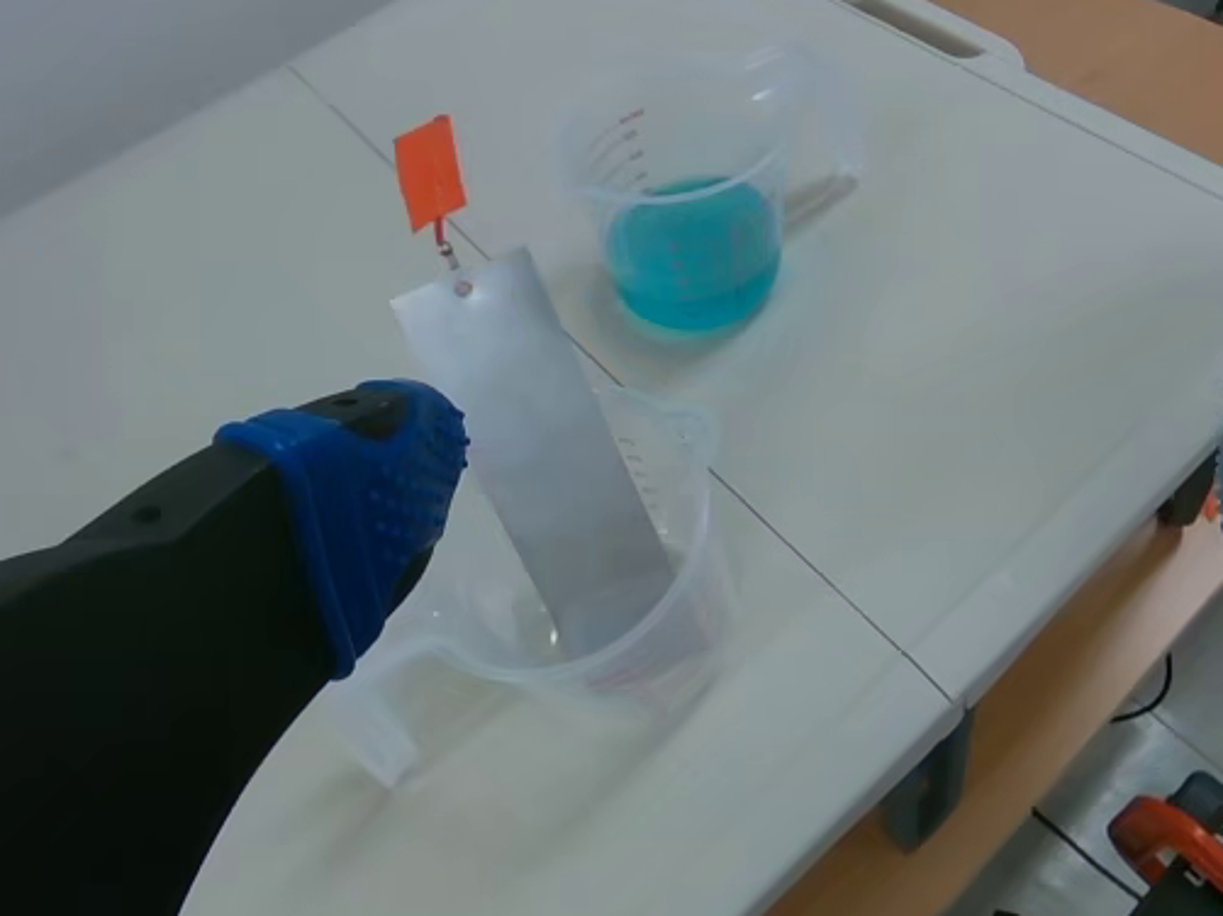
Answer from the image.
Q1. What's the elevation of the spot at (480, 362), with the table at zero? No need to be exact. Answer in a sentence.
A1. The spot at (480, 362) is 0.14 m above the table.

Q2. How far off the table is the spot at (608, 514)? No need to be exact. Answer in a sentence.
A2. Measured up from the table, the spot at (608, 514) is at 0.09 m.

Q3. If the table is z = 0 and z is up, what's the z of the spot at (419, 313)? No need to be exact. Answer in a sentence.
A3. The spot at (419, 313) is 0.15 m above the table.

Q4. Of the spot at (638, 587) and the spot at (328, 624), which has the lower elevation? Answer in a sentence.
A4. Of the spot at (638, 587) and the spot at (328, 624), the spot at (638, 587) is lower.

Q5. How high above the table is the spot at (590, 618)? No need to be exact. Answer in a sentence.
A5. The spot at (590, 618) is 0.06 m above the table.

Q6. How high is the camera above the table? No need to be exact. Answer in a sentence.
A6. The lens's height over the table is 0.33 m.

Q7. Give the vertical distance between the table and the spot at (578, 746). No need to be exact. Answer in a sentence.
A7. The spot at (578, 746) is 0.00 m above the table.

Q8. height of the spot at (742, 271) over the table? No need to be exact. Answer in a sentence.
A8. Relative to the table, the height of the spot at (742, 271) is 0.03 m.

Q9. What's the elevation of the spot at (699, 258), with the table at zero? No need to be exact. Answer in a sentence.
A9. Measured up from the table, the spot at (699, 258) is at 0.05 m.

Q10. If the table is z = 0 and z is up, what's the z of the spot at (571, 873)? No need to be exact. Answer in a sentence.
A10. Relative to the table, the height of the spot at (571, 873) is 0.00 m.

